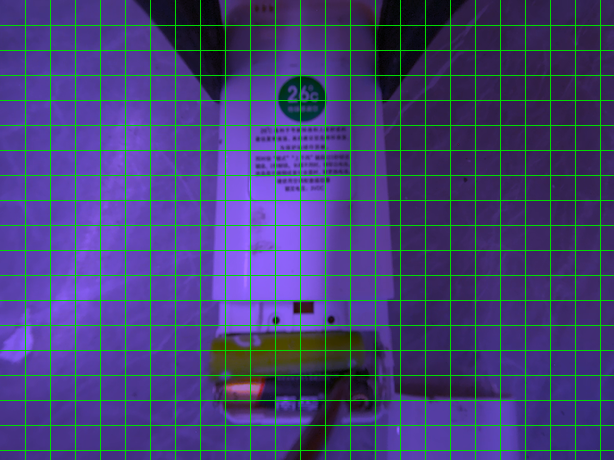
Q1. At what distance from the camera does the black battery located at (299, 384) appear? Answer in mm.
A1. approximately 72 millimetres

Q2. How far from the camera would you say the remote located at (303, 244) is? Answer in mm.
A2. approximately 74 millimetres

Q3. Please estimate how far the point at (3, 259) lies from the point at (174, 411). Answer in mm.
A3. approximately 67 millimetres

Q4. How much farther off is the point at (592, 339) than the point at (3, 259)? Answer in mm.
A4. approximately 51 millimetres

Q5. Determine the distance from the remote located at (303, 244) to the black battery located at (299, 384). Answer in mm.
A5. approximately 37 millimetres

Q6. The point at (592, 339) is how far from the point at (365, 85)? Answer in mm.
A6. approximately 155 millimetres

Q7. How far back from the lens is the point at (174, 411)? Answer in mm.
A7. approximately 78 millimetres

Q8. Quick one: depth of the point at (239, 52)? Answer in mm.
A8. approximately 84 millimetres

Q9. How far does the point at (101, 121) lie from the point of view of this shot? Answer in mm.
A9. approximately 88 millimetres

